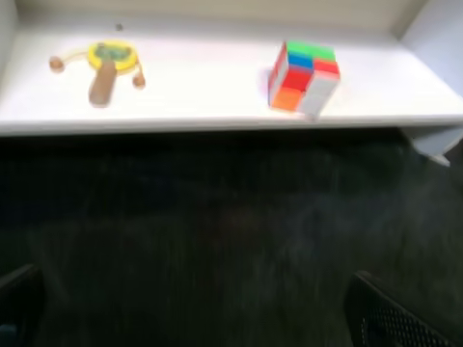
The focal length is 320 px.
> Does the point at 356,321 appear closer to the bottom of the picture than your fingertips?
yep
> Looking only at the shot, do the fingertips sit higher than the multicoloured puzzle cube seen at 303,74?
nope
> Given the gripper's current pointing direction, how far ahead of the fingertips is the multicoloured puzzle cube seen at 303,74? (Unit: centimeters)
21.4 centimeters
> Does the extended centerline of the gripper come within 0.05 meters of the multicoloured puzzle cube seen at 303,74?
nope
